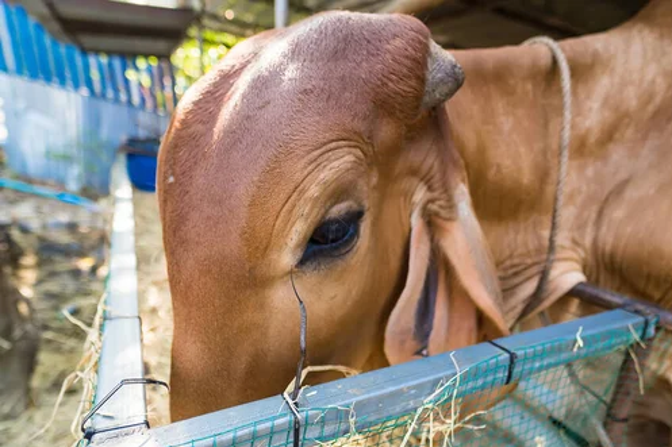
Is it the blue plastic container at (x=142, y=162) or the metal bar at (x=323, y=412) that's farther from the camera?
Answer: blue plastic container
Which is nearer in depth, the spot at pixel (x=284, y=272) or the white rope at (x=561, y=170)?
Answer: spot at pixel (x=284, y=272)
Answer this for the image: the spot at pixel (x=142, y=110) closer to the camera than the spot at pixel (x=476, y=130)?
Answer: nope
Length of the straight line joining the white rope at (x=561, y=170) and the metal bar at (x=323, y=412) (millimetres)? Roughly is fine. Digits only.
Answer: 681
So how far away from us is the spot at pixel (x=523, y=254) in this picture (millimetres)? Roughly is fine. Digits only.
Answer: 1271
